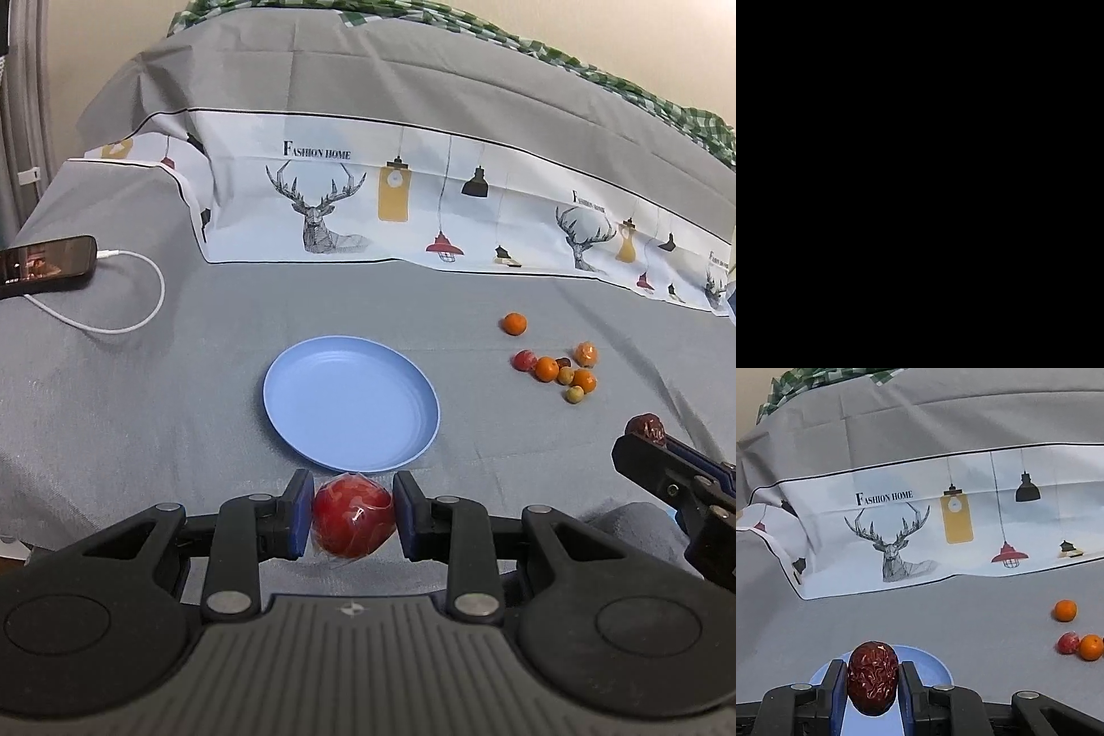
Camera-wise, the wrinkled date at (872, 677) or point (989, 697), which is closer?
Looks like the wrinkled date at (872, 677).
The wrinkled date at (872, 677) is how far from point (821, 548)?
I'd say 751mm.
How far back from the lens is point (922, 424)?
Roughly 831mm.
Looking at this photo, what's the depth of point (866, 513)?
Roughly 868mm from the viewpoint.
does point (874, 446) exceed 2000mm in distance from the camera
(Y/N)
N.
